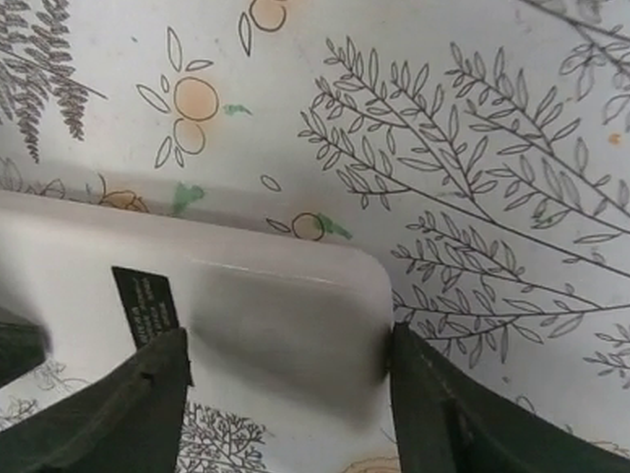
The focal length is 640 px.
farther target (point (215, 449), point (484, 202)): point (215, 449)
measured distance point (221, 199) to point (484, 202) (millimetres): 67
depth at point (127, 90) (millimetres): 168
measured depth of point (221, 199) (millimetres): 168
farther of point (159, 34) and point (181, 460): point (181, 460)
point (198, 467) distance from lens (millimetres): 207
